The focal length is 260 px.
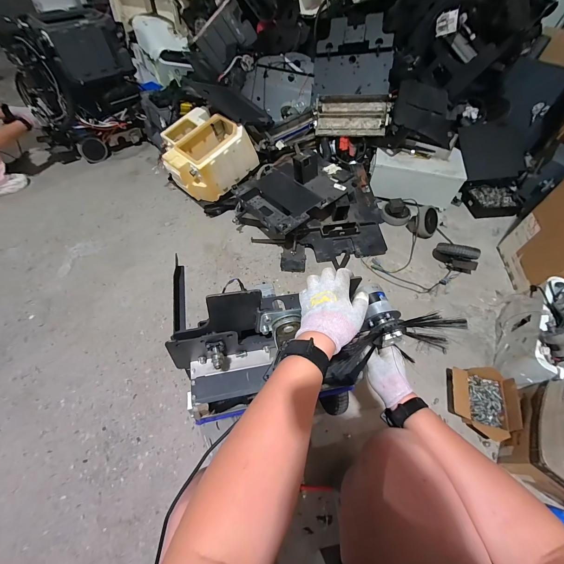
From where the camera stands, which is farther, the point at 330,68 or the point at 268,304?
the point at 330,68

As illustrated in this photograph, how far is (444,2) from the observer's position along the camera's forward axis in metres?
1.264

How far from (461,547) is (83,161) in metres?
2.274

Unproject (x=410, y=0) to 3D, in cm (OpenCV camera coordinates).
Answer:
(63.1, -138.2, 129.9)

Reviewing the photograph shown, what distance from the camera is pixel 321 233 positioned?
1227 mm

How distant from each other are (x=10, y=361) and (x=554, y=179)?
235.9cm

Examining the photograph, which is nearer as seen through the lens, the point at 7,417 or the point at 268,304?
the point at 268,304

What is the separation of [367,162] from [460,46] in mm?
654

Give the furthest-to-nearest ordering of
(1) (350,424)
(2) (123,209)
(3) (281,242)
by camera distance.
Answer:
(2) (123,209), (3) (281,242), (1) (350,424)

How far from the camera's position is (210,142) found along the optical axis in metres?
1.431

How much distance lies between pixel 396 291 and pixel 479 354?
37.2cm

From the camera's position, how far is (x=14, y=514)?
0.722m

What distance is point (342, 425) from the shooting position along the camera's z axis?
84.9 cm

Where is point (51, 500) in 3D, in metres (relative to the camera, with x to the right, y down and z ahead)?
(-0.633, 0.601, 0.731)

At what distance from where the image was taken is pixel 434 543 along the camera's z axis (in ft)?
0.989

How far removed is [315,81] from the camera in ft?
4.844

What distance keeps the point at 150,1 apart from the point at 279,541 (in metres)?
2.779

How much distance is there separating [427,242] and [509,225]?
1.557 feet

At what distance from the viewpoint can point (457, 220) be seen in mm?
1347

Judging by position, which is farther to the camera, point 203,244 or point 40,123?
point 40,123

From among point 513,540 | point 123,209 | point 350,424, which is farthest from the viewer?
point 123,209

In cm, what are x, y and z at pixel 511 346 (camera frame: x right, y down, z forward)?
(80.1, 22.4, 90.7)

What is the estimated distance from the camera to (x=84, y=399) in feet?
2.921
